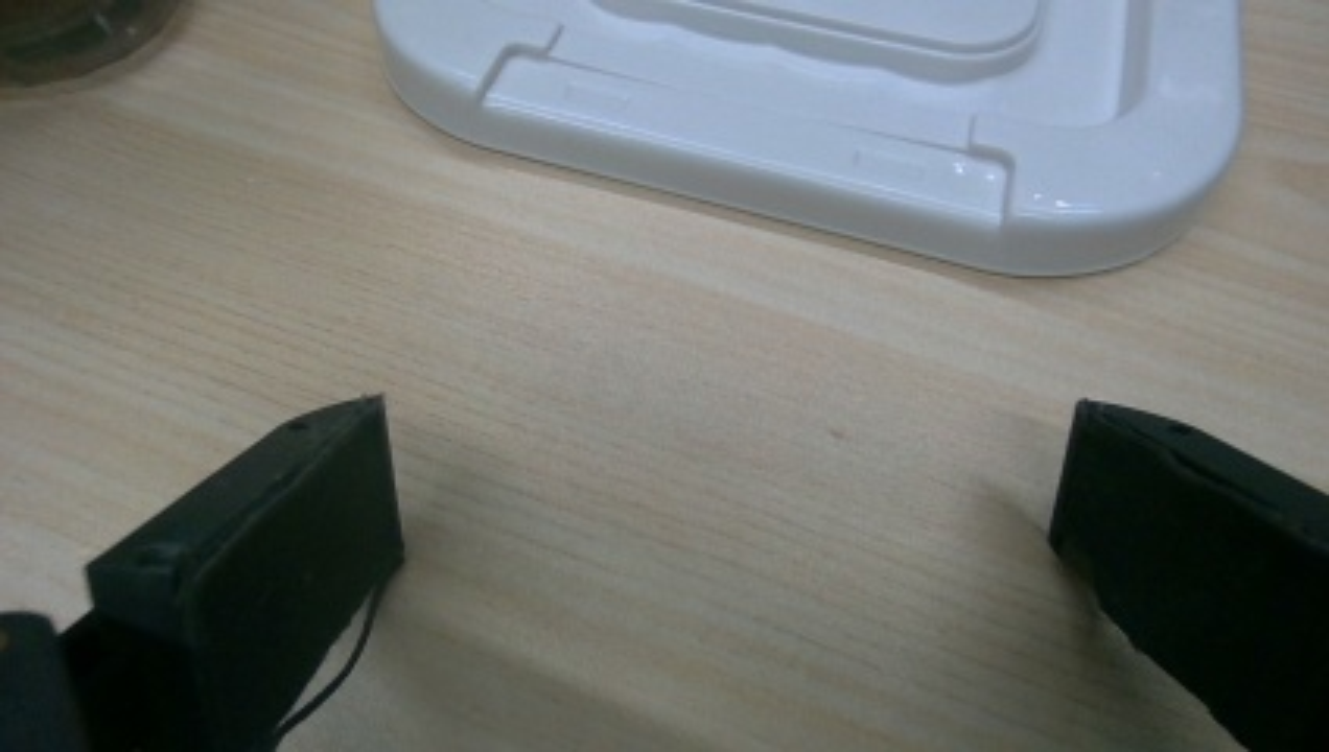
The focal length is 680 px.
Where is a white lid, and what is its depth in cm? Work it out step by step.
Position in the image: (995, 133)
Edge pixels: (468, 137), (1236, 137)
Size in the image = 1236 − 468 = 768 px
Real size ≈ 13.6 cm
Depth = focal length × real size ÷ size in the image = 680 × 13.6 ÷ 768 = 12.0 cm
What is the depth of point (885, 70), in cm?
13.0
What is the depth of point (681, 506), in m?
0.099
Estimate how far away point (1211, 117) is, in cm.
11.9
